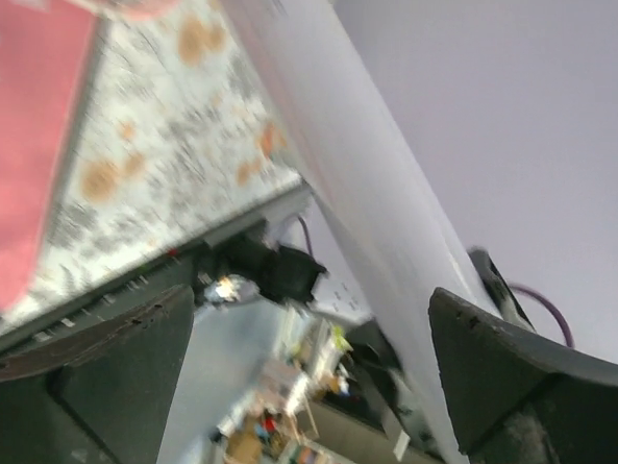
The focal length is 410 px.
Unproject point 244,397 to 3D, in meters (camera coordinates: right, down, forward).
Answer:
(-0.157, 0.403, 0.977)

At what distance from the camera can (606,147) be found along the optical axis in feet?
2.128

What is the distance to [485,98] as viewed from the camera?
70.5cm

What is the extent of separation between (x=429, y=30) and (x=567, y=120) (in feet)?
0.904

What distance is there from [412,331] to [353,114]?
121 mm

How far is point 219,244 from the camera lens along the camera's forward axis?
1.967ft

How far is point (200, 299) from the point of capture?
0.607m

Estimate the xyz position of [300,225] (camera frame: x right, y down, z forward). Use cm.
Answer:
(-1.9, -1.4, 91.4)

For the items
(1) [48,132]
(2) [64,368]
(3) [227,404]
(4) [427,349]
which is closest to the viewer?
(2) [64,368]

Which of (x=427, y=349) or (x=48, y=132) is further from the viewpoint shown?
(x=48, y=132)

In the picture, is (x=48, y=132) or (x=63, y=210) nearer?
(x=48, y=132)

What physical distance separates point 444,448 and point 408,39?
694 mm

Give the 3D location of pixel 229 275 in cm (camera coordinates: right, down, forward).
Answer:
(-12.7, 7.1, 65.4)

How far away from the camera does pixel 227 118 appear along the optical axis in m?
0.527

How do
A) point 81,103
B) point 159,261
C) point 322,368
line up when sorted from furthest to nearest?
point 322,368
point 159,261
point 81,103

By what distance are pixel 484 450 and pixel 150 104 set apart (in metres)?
0.401

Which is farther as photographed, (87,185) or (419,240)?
(87,185)

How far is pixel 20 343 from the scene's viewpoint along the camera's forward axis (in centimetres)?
35.0

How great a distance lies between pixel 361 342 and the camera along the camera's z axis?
25.5 centimetres

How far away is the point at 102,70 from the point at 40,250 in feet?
0.507

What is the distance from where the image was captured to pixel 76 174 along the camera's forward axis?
0.347 m

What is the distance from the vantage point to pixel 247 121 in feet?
1.880

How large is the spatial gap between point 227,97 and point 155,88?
0.420ft
